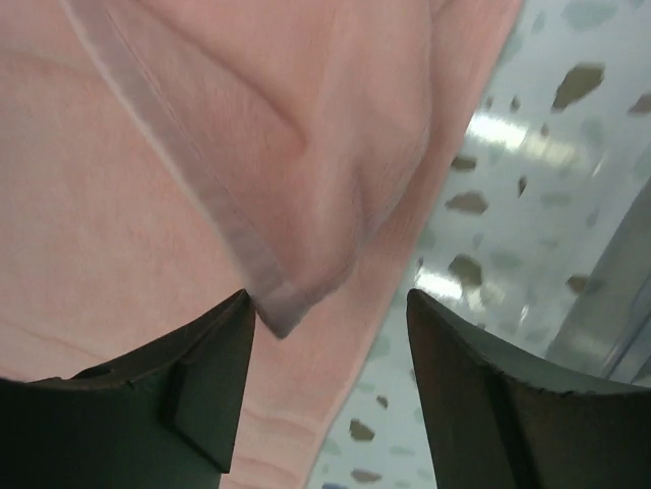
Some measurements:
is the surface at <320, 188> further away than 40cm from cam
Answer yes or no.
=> No.
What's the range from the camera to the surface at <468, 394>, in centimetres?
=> 8.3cm.
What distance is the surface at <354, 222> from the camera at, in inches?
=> 7.3in.
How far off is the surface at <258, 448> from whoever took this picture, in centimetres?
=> 27.7cm.
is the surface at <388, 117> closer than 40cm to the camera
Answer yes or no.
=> Yes.
